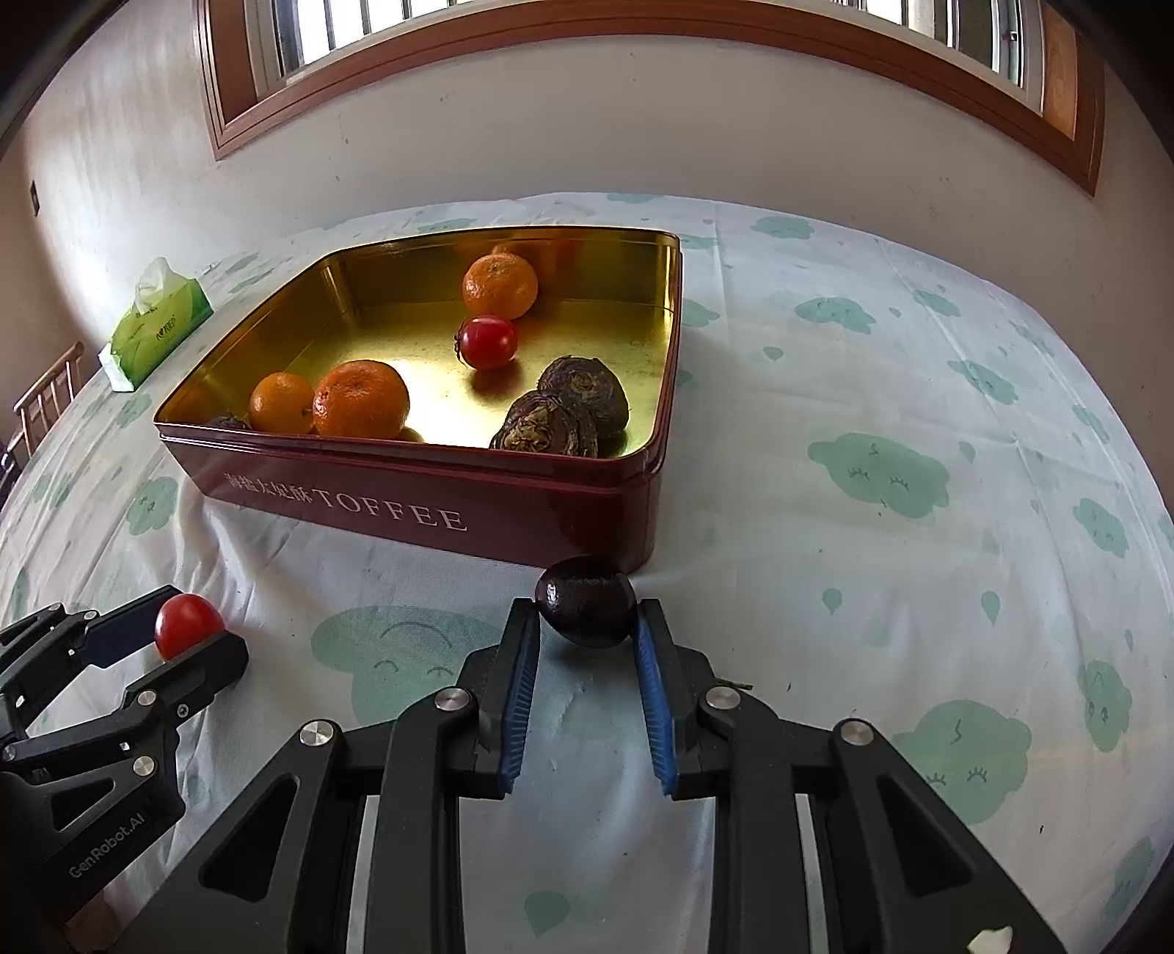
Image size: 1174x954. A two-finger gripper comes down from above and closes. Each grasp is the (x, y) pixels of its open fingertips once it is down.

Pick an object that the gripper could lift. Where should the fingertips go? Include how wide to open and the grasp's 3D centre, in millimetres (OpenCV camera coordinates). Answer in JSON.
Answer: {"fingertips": [[423, 359], [562, 354]], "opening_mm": 73, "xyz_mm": [-47, -70, 212]}

